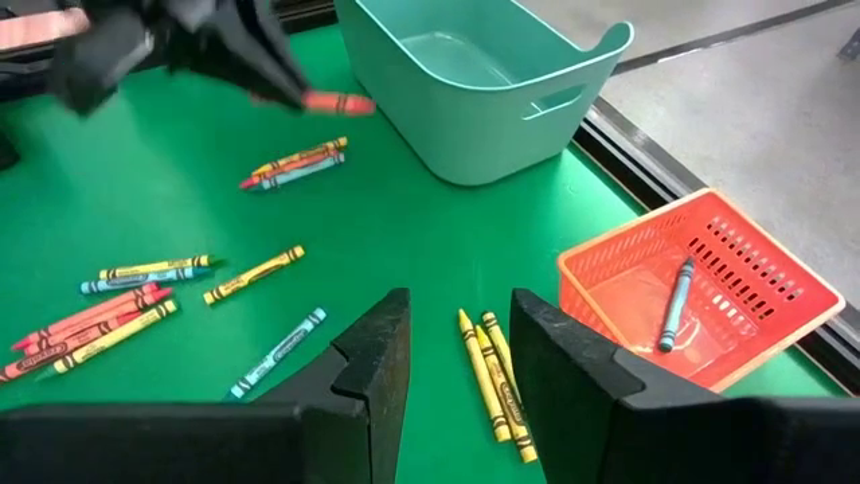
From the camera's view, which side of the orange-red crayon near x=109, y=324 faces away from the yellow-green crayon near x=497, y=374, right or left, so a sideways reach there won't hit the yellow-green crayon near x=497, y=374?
left

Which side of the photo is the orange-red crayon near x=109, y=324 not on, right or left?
right

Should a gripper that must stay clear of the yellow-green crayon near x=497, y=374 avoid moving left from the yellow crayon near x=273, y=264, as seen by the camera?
no

